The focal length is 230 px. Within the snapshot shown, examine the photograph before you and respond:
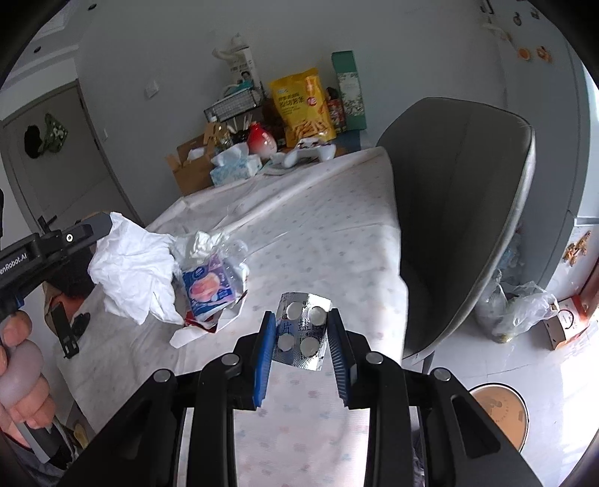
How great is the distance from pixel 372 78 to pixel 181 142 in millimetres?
1083

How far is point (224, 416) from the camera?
0.052 m

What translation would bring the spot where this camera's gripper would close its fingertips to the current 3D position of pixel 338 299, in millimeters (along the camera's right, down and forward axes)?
(40, 8, 108)

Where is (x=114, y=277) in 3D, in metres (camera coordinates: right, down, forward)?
(-0.134, 0.015, 0.126)

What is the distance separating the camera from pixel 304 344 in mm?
118

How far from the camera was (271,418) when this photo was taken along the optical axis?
0.158 metres

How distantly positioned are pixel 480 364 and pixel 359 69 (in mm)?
1311

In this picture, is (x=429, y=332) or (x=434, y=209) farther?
(x=434, y=209)

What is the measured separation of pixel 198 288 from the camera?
24.5 cm

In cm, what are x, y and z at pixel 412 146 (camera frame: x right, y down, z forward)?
(28.0, -27.4, 47.3)

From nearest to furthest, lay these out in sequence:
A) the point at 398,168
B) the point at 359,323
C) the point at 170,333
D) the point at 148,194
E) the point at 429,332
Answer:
1. the point at 359,323
2. the point at 170,333
3. the point at 429,332
4. the point at 398,168
5. the point at 148,194

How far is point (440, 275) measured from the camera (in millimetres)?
445

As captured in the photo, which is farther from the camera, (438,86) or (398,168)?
(438,86)

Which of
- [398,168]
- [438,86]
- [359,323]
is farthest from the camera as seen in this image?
[438,86]

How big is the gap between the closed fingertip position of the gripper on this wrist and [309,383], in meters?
0.087

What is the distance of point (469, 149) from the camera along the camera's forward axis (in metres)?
0.323

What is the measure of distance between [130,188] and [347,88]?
1.712 m

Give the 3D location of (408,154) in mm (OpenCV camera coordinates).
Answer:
(273, -255, 489)

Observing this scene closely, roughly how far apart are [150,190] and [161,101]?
0.699 metres

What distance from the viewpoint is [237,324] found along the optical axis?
24.8cm

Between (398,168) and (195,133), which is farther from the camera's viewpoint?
(195,133)

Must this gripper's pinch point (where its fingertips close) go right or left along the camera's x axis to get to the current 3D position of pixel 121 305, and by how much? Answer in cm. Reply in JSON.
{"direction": "left", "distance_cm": 13.1}

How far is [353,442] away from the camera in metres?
0.128

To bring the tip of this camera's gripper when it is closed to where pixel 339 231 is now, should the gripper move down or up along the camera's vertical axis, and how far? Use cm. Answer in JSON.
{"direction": "up", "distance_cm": 7.3}

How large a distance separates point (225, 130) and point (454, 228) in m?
0.897

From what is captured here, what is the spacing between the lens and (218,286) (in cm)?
24.3

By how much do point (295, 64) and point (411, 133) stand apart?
0.661m
